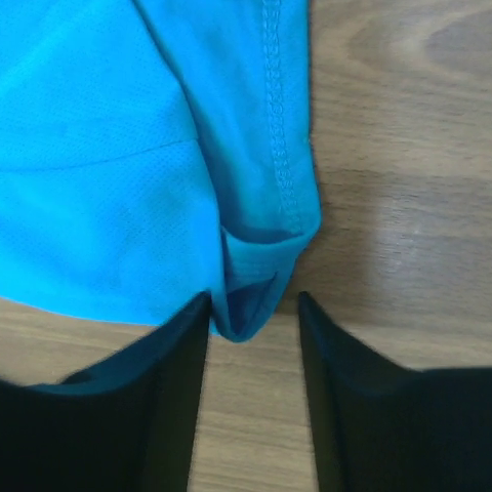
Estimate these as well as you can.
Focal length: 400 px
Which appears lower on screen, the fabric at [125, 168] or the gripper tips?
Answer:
the gripper tips
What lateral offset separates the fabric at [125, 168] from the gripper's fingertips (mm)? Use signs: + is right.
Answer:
-41
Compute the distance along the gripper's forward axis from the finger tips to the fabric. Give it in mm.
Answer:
24
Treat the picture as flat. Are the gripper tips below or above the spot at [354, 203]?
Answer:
below
